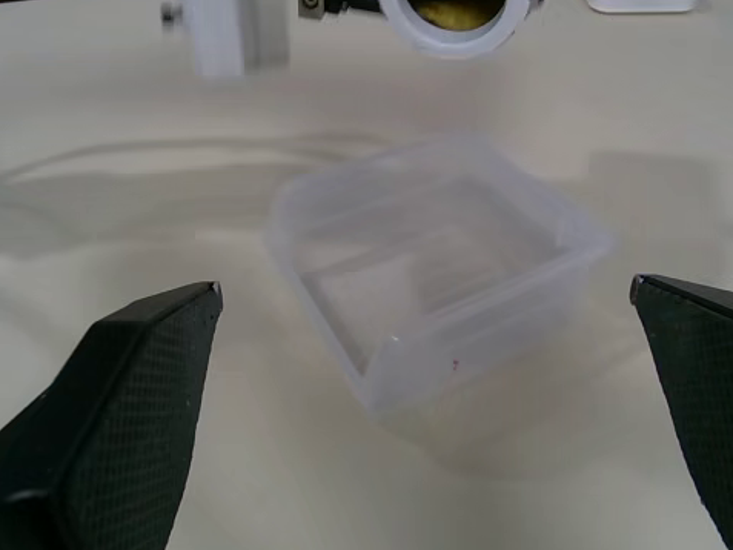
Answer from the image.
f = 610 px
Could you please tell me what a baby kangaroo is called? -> A baby kangaroo is called a joey.
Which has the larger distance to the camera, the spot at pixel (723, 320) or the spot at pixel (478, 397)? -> Between the spot at pixel (478, 397) and the spot at pixel (723, 320), the one that lies farther from the camera is the spot at pixel (478, 397).
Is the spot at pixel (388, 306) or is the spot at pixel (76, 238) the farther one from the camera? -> In terms of distance to the camera, between the spot at pixel (388, 306) and the spot at pixel (76, 238) the larger belongs to the spot at pixel (76, 238).
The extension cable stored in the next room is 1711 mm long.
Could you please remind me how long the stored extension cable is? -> The extension cable is 1711 mm long.
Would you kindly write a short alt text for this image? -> A translucent plastic container sits between two dark gripper fingers, with white objects along the top edge.
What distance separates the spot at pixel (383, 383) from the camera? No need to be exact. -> As far as I can tell, the spot at pixel (383, 383) is 9 inches from the camera.
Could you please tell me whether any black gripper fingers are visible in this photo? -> Yes, they are.
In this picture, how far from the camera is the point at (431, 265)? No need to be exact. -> The point at (431, 265) appears at a camera distance of 11 inches.
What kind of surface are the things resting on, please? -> A plain, pale, off-white surface.
